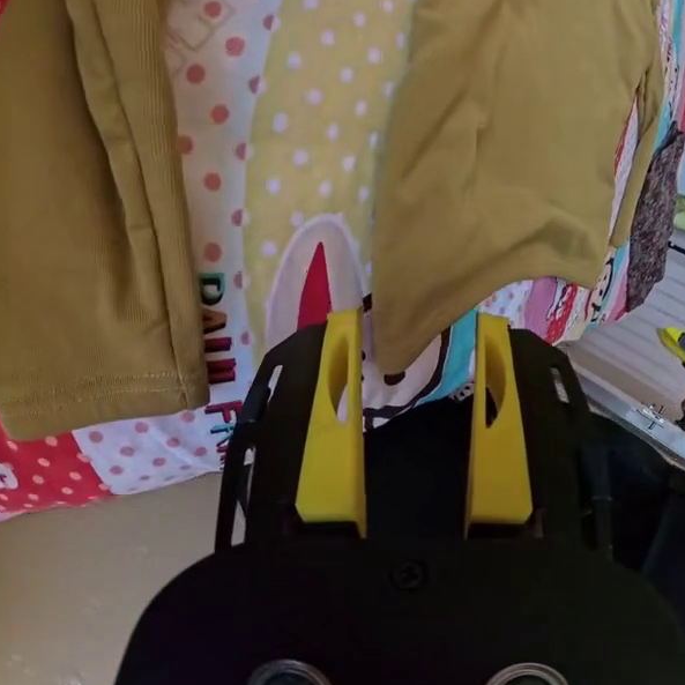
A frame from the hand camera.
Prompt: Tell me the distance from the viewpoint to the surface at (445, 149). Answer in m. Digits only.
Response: 0.170

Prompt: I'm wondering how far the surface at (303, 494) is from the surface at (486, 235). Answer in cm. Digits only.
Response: 22.5

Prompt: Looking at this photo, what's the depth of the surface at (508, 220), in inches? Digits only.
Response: 8.9

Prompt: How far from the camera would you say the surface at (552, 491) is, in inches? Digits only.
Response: 2.3

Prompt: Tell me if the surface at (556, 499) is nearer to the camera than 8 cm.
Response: Yes.

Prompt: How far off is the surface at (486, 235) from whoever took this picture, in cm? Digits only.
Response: 22.2

